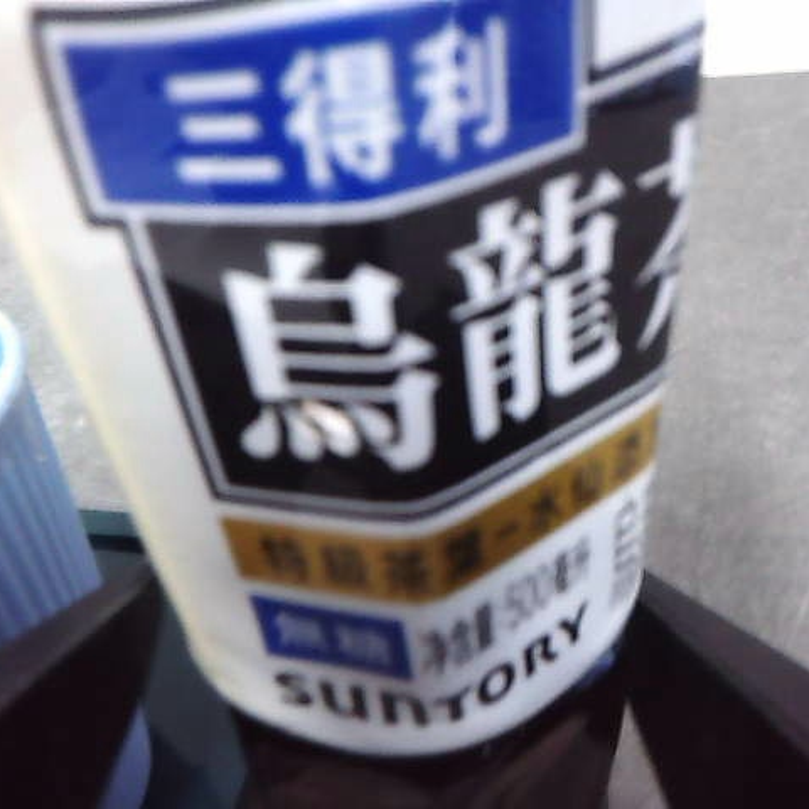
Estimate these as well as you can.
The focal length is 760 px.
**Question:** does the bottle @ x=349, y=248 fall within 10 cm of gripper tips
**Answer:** yep

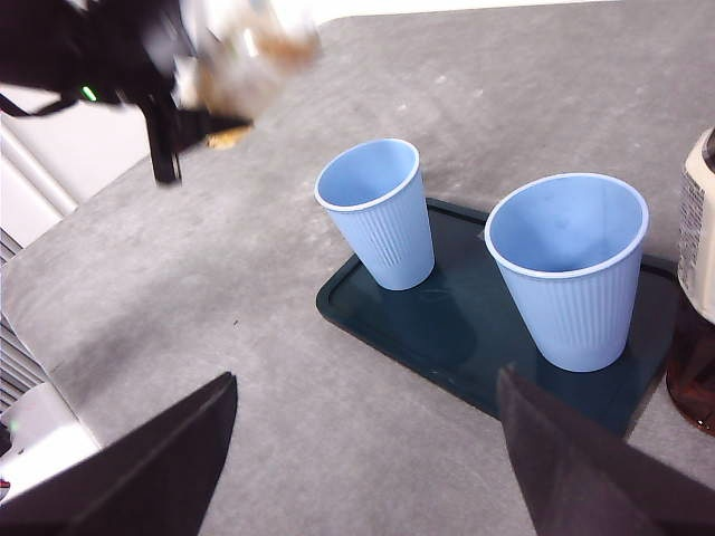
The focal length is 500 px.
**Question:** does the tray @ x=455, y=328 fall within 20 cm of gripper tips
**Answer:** nope

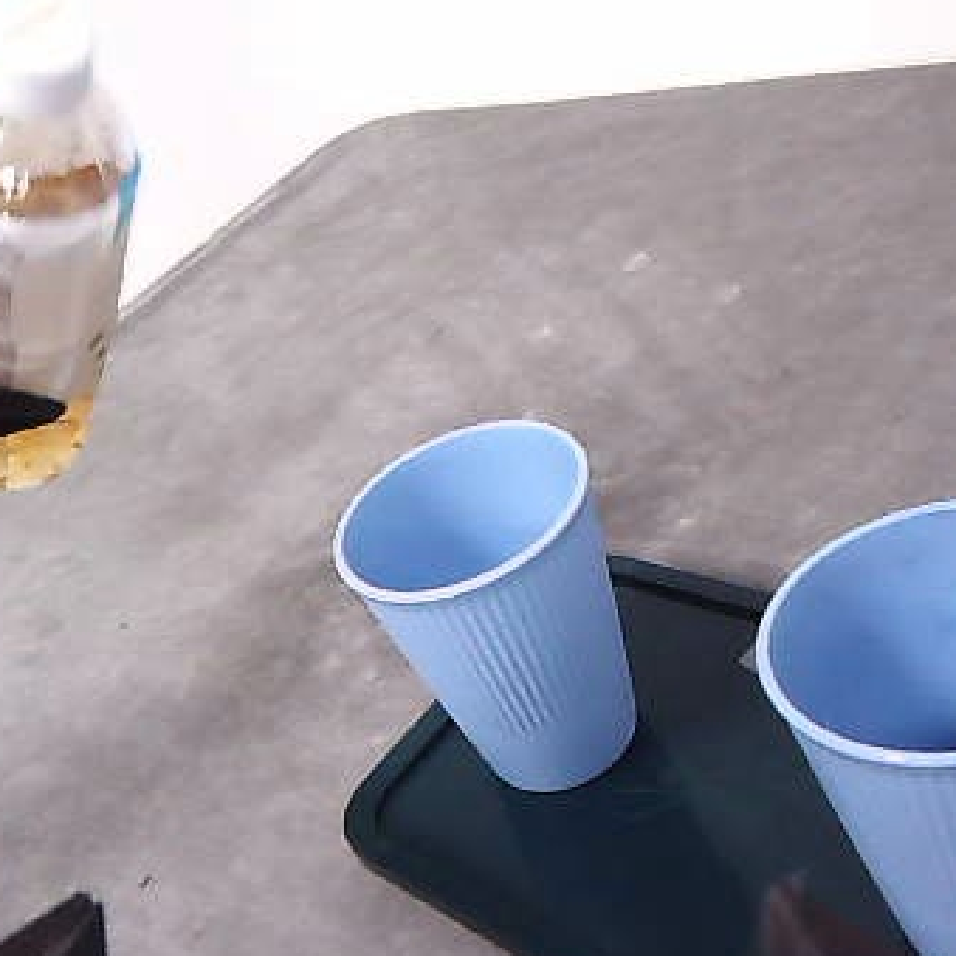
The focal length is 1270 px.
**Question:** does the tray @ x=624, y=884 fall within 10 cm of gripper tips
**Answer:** nope

